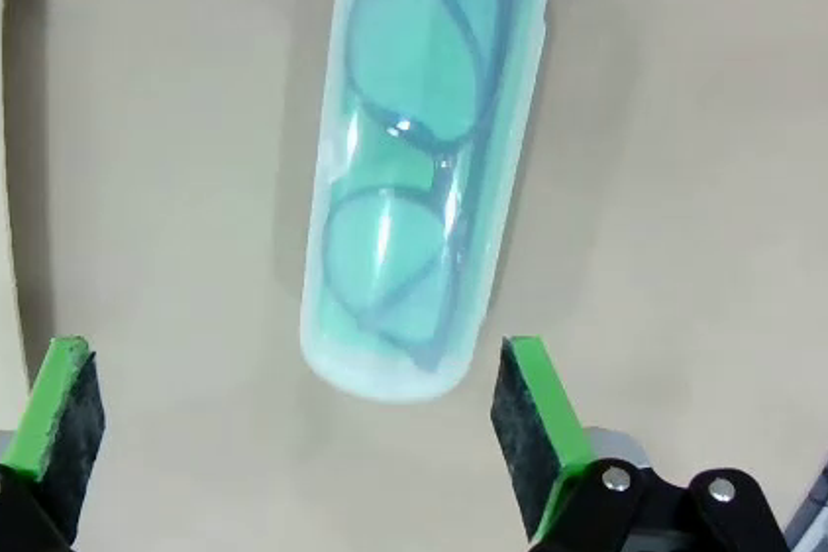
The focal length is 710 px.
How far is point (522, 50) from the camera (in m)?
0.20
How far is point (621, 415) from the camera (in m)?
0.26
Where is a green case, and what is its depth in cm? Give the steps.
Location: (426, 148)
Endpoints: (318, 138), (518, 161)
Span in the image = √((518 - 318)² + (161 - 138)²) = 201 px
True span ≈ 6.3 cm
Depth = focal length · true span / span in the image = 710 · 6.3 / 201 = 22.3 cm
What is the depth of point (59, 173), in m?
0.26
